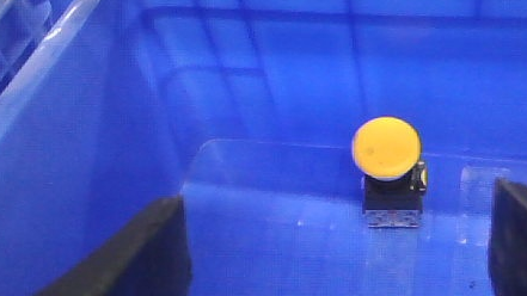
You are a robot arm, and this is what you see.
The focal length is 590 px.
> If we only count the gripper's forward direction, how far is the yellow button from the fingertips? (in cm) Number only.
19.5
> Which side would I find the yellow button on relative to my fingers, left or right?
right
